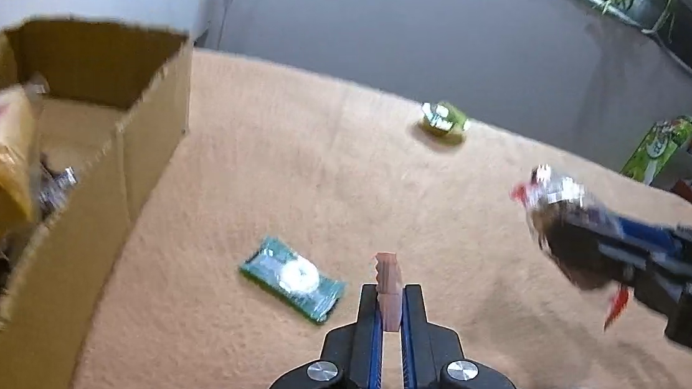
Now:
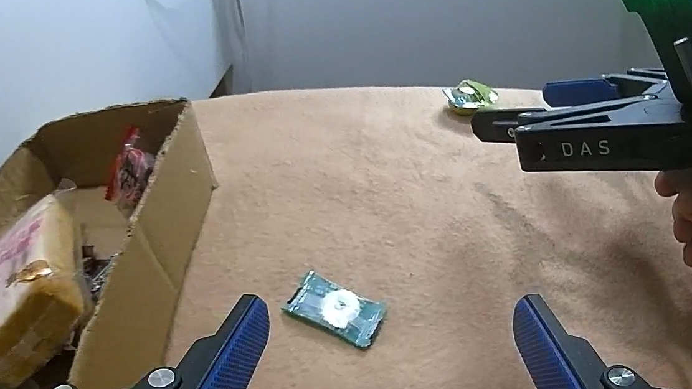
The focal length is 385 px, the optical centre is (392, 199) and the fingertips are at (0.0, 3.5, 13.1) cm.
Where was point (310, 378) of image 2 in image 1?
[261, 342]
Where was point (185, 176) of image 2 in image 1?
[170, 110]
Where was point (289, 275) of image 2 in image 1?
[249, 235]
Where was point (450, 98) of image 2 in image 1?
[426, 114]
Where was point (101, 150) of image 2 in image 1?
[82, 63]
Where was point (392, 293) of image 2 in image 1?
[350, 276]
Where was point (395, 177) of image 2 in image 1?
[365, 170]
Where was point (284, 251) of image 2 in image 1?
[247, 211]
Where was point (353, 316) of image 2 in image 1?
[311, 289]
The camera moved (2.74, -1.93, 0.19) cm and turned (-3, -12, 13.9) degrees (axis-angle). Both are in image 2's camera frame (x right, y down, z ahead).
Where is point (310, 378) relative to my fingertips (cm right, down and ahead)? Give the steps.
Same point in image 1: (261, 342)
Lens distortion: large, but it mostly cancels out here
Corrected for the turn = (261, 342) rotated by (3, 12, -13.9) degrees = (380, 331)
Parallax in x = 380 − 310 = 70 px
Pixels from centre = 380 − 392 = -12 px
Depth = (focal length × move right − pixels from centre × move ahead) ÷ parallax = (385 × 2.74 − (-12) × 0.19) ÷ 70 = (1054.9 − (-2.28)) ÷ 70 = 1057.18 ÷ 70 = 15.1 cm
Right of the camera ≈ -3.5 cm
Down from the camera ≈ 7.8 cm
Offset = (right, down, depth) − fingertips = (-3.5, 7.8, 15.1) − (0.0, 3.5, 13.1) = (-3.5, 4.3, 2.0) cm
Would closing now pinch that exact spot? no
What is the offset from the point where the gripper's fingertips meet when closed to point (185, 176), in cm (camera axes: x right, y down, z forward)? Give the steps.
Same point in image 1: (170, 110)
Lens distortion: too large to triangulate
Estimated depth ≈ 19.3 cm
Right of the camera ≈ -11.6 cm
Down from the camera ≈ -1.3 cm
Offset = (right, down, depth) − fingertips = (-11.6, -1.3, 19.3) − (0.0, 3.5, 13.1) = (-11.6, -4.8, 6.2) cm
Would closing now pinch that exact spot? no
